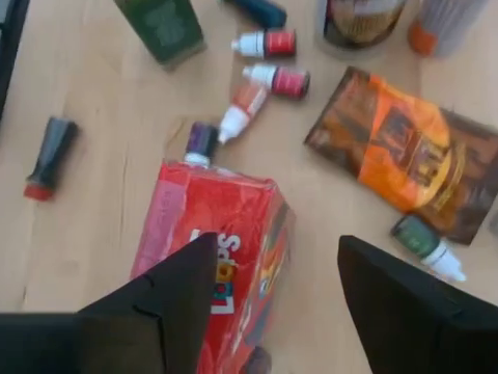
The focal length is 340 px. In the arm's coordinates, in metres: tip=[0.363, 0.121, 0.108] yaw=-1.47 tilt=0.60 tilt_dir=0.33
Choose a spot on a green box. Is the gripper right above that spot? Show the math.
Green box: pixel (162, 19)
Going straight down, the gripper lands at: (296, 256)
Offset right in the image: about -0.080 m
Offset up in the image: about 0.150 m
Image right, in the arm's axes = (cos(yaw), sin(yaw)) = (cos(-1.47), sin(-1.47)) = (0.101, -0.995)
Image up, in the arm's axes = (-sin(yaw), cos(yaw)) = (0.995, 0.101)
Move = offset right * image right + offset up * image up = -0.080 * (0.101, -0.995) + 0.150 * (0.995, 0.101) = (0.141, 0.095) m
Goal = tip + move = (0.363, 0.121) + (0.141, 0.095) = (0.504, 0.216) m
Length of the move = sqrt(0.141^2 + 0.095^2) = 0.170 m
Lined up (within 0.02 m)? 0.170 >= 0.02, so no
